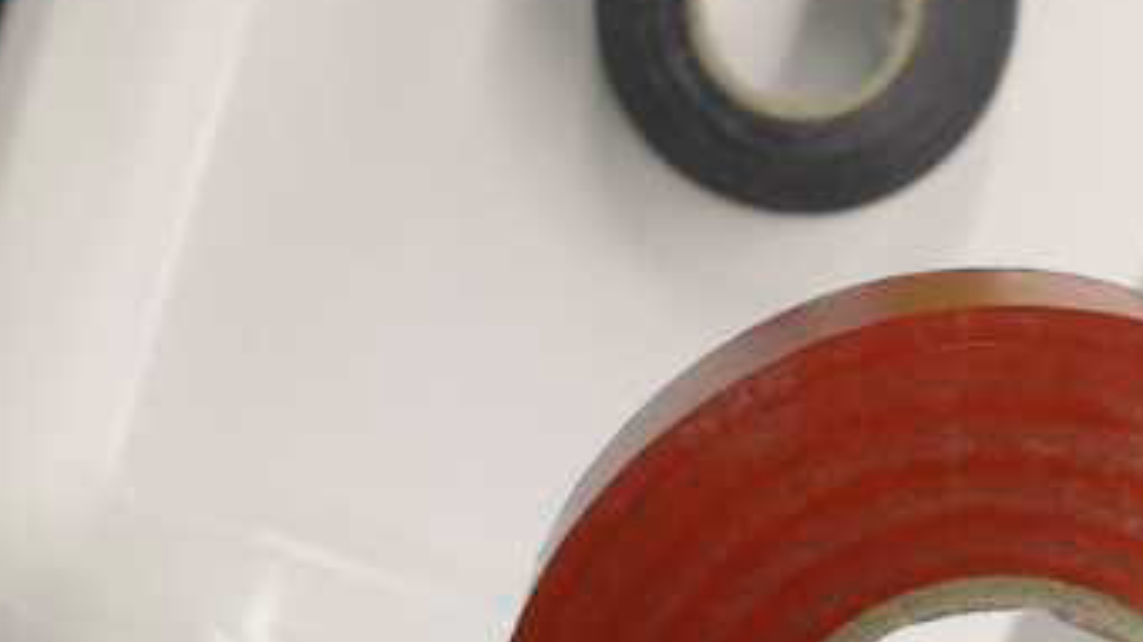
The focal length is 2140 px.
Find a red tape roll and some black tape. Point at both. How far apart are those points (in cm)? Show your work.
Red tape roll: at (932, 438), depth: about 14.1 cm
Black tape: at (784, 163), depth: about 34.7 cm
Offset in the image plane: about 6.4 cm
Depth offset = 34.7 - 14.1 = 20.6 cm
Total distance = sqrt(offset in the image plane^2 + depth offset^2) = sqrt(6.4^2 + 20.6^2) = 21.6 cm
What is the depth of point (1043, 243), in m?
0.37
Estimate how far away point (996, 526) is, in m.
0.14
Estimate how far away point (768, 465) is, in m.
0.14
